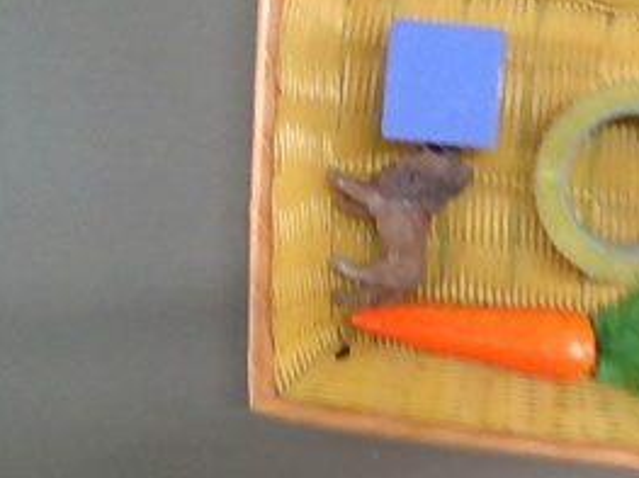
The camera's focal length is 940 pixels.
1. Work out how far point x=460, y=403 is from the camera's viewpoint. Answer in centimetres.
52.4 centimetres
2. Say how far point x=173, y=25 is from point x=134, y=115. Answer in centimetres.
5.8 centimetres
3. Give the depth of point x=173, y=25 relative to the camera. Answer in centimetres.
58.3 centimetres
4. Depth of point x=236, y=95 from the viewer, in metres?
0.579 metres
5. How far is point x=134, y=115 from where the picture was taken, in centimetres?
59.3 centimetres
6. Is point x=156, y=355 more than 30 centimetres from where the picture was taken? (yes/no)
yes
